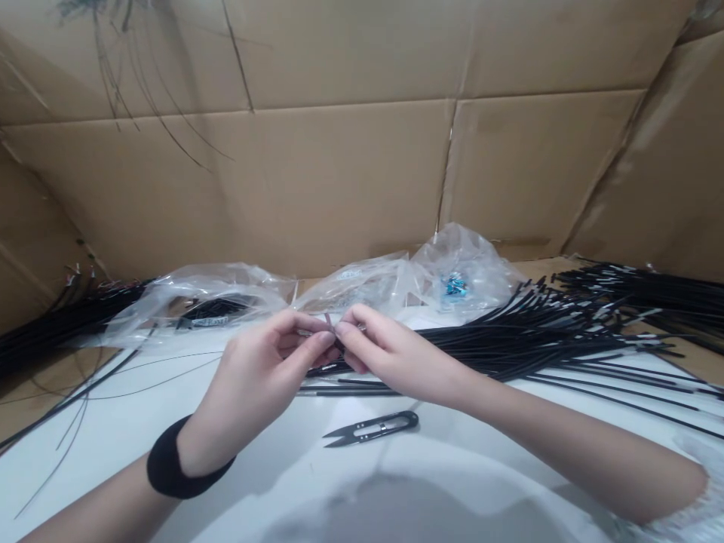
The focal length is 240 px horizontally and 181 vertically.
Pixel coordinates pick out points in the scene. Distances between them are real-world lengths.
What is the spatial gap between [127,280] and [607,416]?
0.93 meters

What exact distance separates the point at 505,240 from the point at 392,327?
58.4cm

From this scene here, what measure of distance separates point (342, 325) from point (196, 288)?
0.29 metres

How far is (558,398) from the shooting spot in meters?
0.30

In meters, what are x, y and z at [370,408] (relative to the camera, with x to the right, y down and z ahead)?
(0.008, 0.218, 0.286)

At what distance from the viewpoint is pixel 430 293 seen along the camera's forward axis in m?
0.47

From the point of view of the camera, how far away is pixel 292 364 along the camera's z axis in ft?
0.52

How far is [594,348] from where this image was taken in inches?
14.50

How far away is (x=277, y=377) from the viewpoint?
0.15 meters

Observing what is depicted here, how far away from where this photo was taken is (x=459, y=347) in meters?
0.36

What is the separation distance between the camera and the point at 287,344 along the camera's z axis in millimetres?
197

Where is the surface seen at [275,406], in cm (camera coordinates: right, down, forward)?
(-5.4, 11.0, 14.3)

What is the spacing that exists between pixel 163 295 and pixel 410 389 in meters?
0.37

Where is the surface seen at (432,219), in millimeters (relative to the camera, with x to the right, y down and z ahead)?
(161, -159, 566)

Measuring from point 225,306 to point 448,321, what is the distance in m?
0.44

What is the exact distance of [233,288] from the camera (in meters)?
0.37

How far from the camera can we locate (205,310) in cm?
46.8
